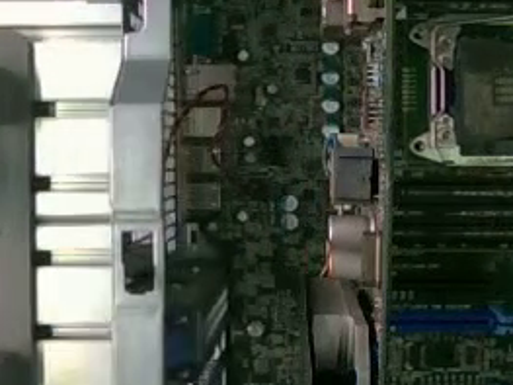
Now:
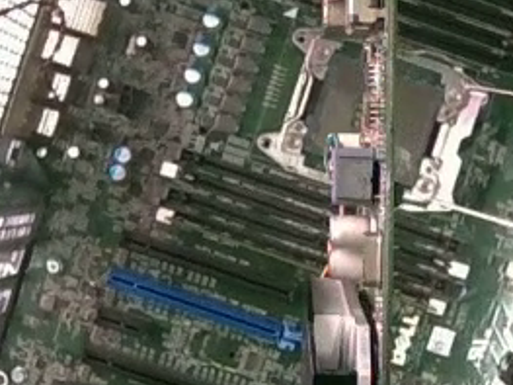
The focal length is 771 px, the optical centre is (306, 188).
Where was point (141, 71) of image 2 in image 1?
[276, 118]
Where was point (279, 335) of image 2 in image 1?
[493, 322]
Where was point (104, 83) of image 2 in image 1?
[249, 141]
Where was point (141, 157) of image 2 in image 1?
[305, 199]
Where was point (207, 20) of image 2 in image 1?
[326, 48]
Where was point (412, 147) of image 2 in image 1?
out of view
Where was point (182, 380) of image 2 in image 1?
out of view
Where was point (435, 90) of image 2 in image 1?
out of view
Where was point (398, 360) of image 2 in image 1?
out of view
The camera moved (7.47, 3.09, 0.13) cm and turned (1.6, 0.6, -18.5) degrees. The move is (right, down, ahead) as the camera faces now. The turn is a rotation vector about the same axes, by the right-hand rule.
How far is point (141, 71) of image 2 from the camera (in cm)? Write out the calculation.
Same point in image 1: (276, 118)
Lens distortion: small
Without the rotation = (276, 118) rotated by (-1.6, -0.6, 18.5) degrees = (288, 132)
Parallax in x = 288 − 141 = 147 px
Pixels from centre = 288 − 306 = -18 px
Depth = (focal length × move right − pixels from centre × move ahead) ÷ parallax = (771 × 7.47 − (-18) × 0.13) ÷ 147 = (5759.37 − (-2.34)) ÷ 147 = 5761.71 ÷ 147 = 39.2 cm
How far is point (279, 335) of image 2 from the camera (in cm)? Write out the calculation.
Same point in image 1: (493, 322)
Lens distortion: small
Without the rotation = (493, 322) rotated by (-1.6, -0.6, 18.5) degrees = (430, 395)
Parallax in x = 430 − 279 = 151 px
Pixels from centre = 430 − 306 = 124 px
Depth = (focal length × move right − pixels from centre × move ahead) ÷ parallax = (771 × 7.47 − 124 × 0.13) ÷ 151 = (5759.37 − 16.12) ÷ 151 = 5743.25 ÷ 151 = 38.0 cm
